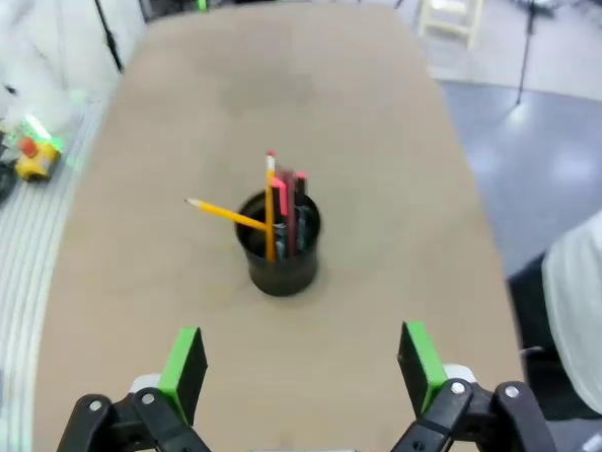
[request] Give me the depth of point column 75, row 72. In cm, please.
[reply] It's about 159.8 centimetres away.
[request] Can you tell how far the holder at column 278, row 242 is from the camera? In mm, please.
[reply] It's about 372 millimetres away.
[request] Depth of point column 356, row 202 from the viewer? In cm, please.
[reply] Estimated at 47.4 centimetres.
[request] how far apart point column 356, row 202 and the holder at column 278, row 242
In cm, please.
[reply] It's about 14.7 centimetres.
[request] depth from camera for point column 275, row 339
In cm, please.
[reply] That's 38.7 centimetres.
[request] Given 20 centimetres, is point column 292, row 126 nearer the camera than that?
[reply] no
